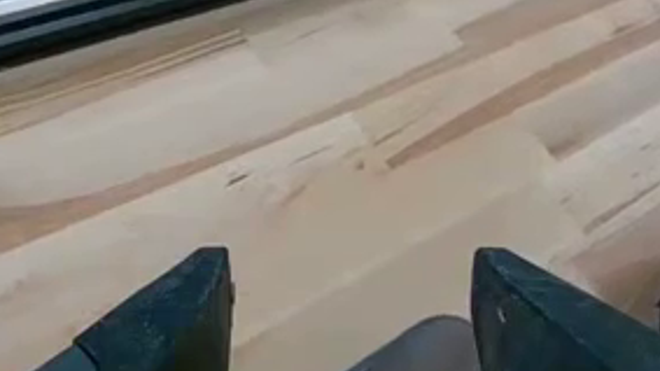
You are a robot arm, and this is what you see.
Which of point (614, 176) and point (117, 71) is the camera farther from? point (614, 176)
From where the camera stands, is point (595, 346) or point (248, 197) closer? point (595, 346)
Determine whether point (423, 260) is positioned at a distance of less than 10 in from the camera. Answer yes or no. no
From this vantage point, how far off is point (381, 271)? 15.8 in
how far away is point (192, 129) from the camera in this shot 15.9 in
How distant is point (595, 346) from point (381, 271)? 12.9 in
